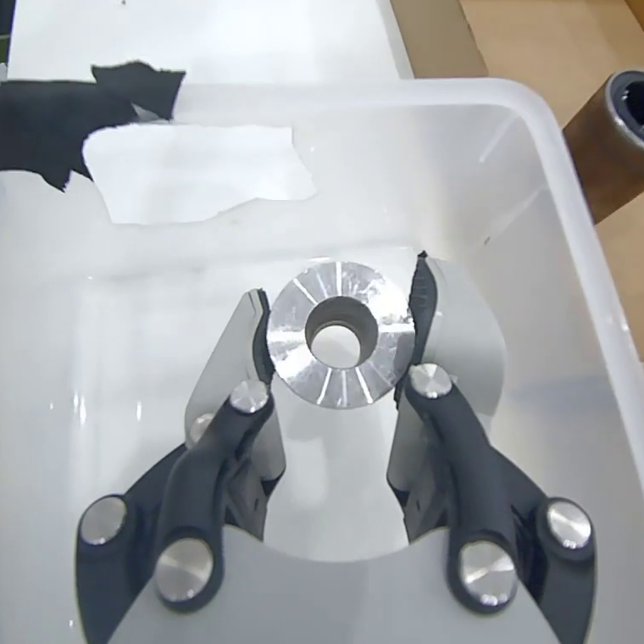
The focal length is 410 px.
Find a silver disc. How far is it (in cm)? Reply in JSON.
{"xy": [300, 361], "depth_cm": 10.2}
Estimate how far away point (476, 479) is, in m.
0.069
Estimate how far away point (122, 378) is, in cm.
18.0
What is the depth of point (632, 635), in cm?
9.9
